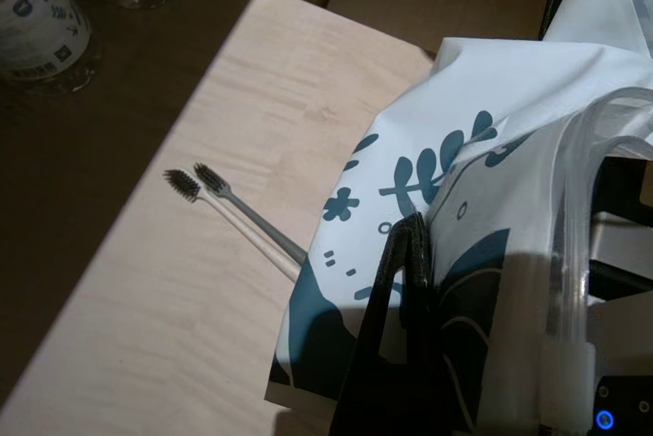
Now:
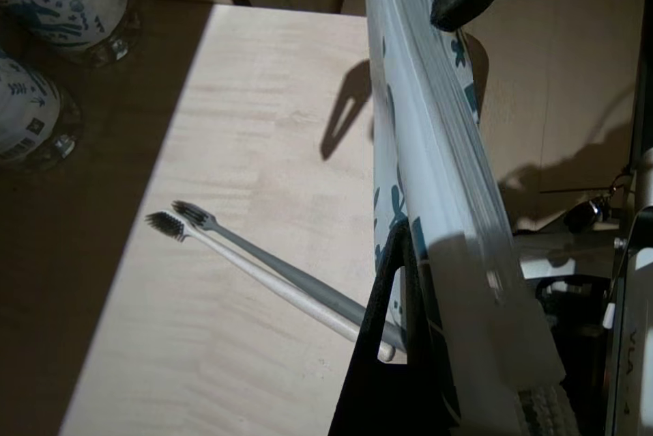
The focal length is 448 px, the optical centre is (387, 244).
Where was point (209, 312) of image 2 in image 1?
[211, 276]
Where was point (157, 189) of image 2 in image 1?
[174, 146]
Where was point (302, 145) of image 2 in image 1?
[326, 140]
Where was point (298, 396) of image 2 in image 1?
hidden
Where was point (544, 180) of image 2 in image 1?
hidden
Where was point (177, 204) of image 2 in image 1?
[199, 167]
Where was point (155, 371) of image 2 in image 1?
[146, 322]
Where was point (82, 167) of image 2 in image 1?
[93, 104]
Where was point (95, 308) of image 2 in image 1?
[88, 249]
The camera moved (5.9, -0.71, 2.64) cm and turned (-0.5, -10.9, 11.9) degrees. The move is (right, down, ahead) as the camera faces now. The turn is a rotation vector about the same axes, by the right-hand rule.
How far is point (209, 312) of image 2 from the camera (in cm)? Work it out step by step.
Same point in image 1: (211, 276)
Lens distortion: small
Without the rotation = (211, 276) rotated by (0.5, 10.9, -11.9) degrees = (312, 296)
Parallax in x = 312 - 209 = 103 px
Pixels from centre = 312 - 387 = -75 px
Depth = (focal length · move right - pixels from centre · move ahead) / parallax = (448 · 5.9 - (-75) · 2.64) / 103 = (2643.2 - (-198)) / 103 = 2841.2 / 103 = 27.6 cm
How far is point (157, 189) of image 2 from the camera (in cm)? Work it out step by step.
Same point in image 1: (174, 146)
Lens distortion: small
Without the rotation = (174, 146) rotated by (0.5, 10.9, -11.9) degrees = (256, 183)
Parallax in x = 256 - 157 = 99 px
Pixels from centre = 256 - 387 = -131 px
Depth = (focal length · move right - pixels from centre · move ahead) / parallax = (448 · 5.9 - (-131) · 2.64) / 99 = (2643.2 - (-345.84)) / 99 = 2989.04 / 99 = 30.2 cm
